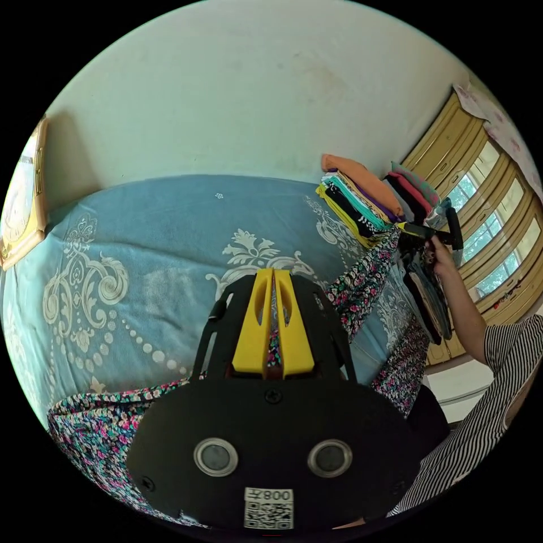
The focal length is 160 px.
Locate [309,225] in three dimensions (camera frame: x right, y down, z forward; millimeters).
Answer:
(123, -164, 504)

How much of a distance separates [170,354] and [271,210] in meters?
0.44

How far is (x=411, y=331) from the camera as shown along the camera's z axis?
0.44m

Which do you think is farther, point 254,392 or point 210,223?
point 210,223

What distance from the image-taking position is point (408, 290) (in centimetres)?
53.4

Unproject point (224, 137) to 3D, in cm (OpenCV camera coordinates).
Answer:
(-15.1, -43.5, 37.5)

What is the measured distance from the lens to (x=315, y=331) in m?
0.07

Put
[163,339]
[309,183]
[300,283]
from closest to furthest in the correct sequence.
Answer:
1. [300,283]
2. [163,339]
3. [309,183]

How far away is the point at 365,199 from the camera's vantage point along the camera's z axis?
21.84 inches

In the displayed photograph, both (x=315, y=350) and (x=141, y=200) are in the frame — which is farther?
(x=141, y=200)

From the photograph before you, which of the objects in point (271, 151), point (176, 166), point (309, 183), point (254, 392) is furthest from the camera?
point (309, 183)

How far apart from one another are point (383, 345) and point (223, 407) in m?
0.49

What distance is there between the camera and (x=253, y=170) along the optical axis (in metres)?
0.54

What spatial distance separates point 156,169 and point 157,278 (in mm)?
372

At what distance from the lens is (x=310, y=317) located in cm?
8.2

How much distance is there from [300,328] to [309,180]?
2.719ft

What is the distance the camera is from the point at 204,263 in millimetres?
295

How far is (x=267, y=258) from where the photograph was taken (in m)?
0.36

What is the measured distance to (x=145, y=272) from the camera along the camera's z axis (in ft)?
0.78

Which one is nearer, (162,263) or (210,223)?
(162,263)

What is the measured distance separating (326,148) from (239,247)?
25.96 inches

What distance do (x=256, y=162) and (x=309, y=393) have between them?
66.7cm

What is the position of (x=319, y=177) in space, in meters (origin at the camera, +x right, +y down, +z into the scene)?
(0.244, -0.513, 0.722)
